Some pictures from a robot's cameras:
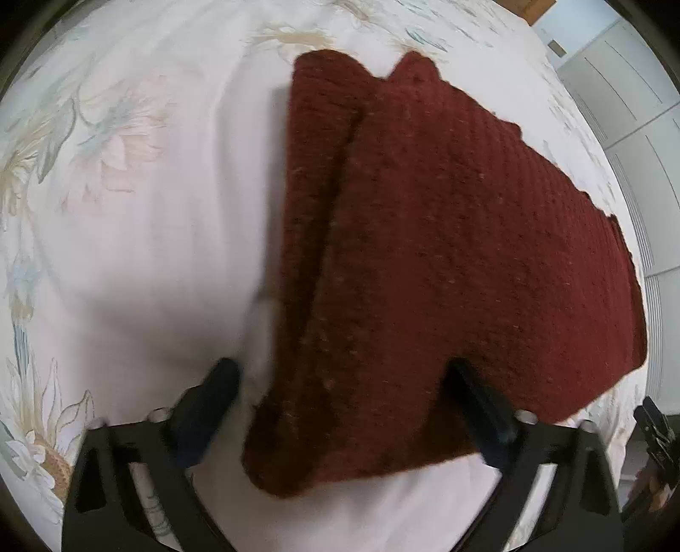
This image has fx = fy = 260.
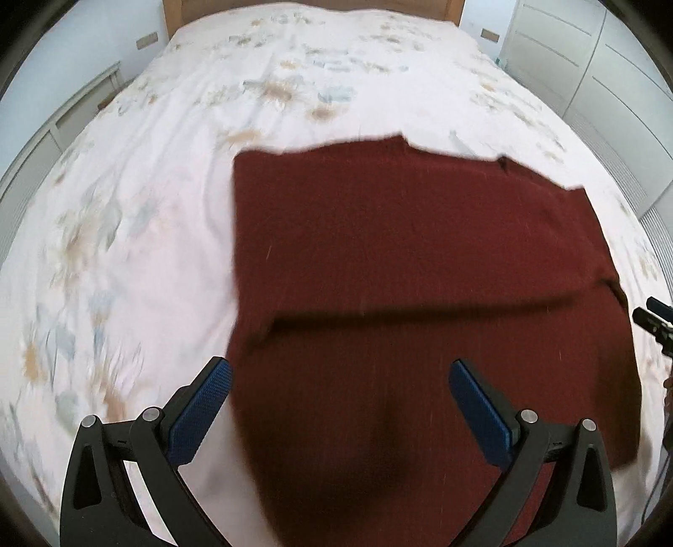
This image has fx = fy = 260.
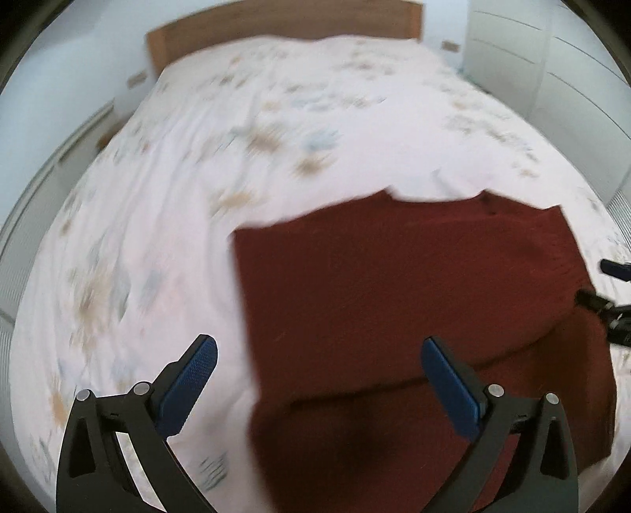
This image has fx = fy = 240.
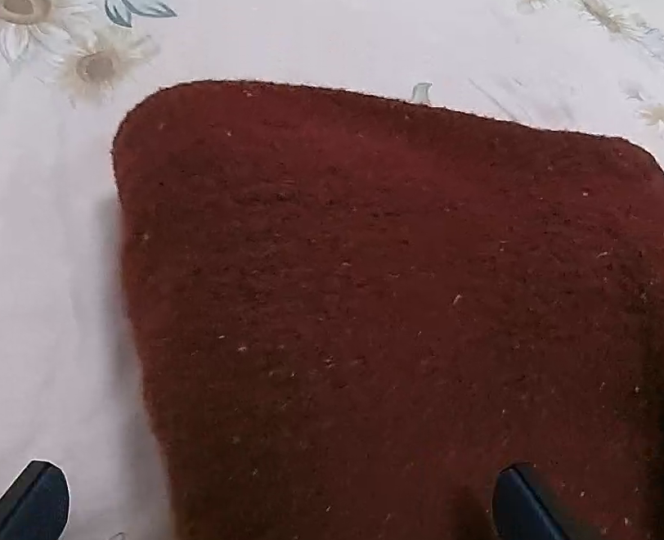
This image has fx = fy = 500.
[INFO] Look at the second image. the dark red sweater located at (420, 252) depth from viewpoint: 197 mm
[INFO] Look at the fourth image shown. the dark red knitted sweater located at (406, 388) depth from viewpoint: 131 mm
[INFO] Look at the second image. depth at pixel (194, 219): 210 mm
